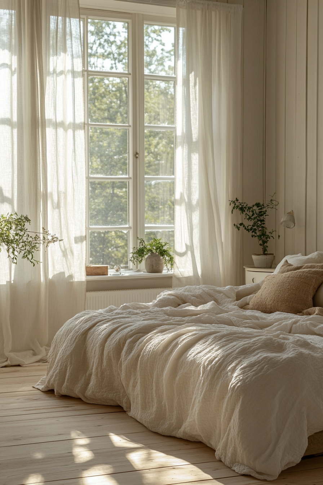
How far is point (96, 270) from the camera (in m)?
4.594
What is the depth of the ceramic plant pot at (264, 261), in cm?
458.6
